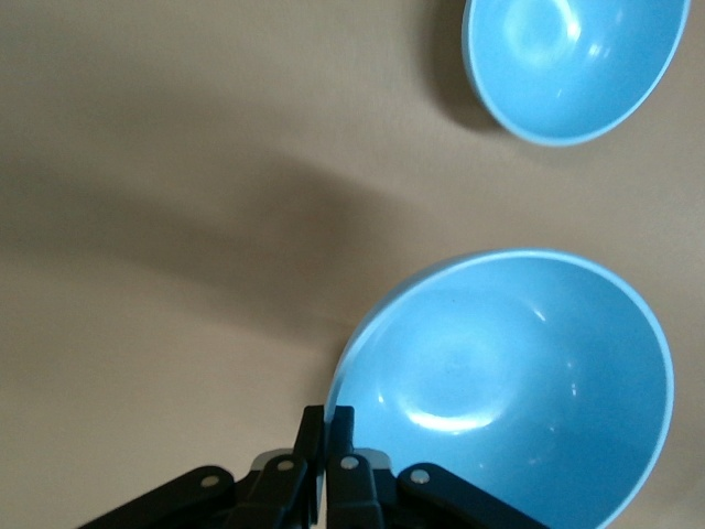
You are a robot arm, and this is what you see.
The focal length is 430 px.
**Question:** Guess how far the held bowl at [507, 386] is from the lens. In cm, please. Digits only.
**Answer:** 19.7

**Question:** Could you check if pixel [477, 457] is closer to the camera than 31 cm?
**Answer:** yep

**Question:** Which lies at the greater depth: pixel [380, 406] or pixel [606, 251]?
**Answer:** pixel [606, 251]

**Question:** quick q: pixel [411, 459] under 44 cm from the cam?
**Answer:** yep

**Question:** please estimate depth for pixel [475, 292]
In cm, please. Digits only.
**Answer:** 18.1

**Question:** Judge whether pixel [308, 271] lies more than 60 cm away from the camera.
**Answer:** nope

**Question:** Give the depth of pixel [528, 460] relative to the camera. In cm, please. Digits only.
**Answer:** 19.0

